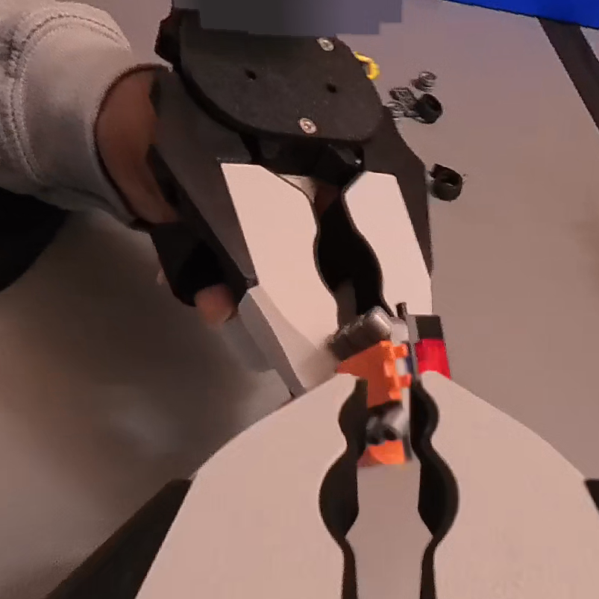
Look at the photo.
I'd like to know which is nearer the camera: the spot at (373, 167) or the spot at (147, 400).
the spot at (373, 167)
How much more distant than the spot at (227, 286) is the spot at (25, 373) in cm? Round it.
11 cm
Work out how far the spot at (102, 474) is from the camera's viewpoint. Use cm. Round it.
28 cm
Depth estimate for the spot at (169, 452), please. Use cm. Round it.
29 cm
